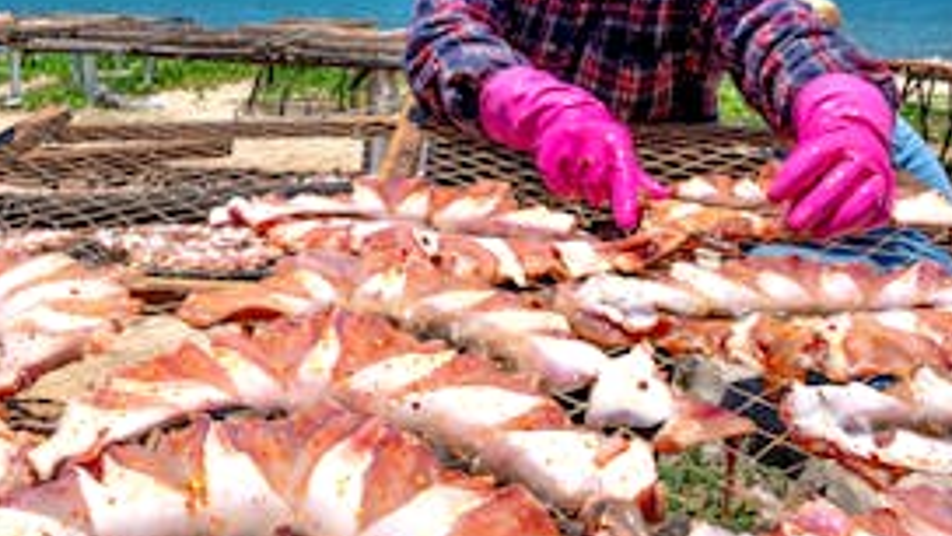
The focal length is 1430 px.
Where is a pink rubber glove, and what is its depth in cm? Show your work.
Pixel: (568, 138)
Opposite edges: (484, 78), (659, 197)
Apparent span = sqrt((659 - 484)**2 + (197 - 78)**2) = 212 px
True span ~ 22.6 cm
Depth = focal length * true span / apparent span = 1430 * 22.6 / 212 = 152.4 cm
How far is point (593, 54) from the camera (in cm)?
195.9
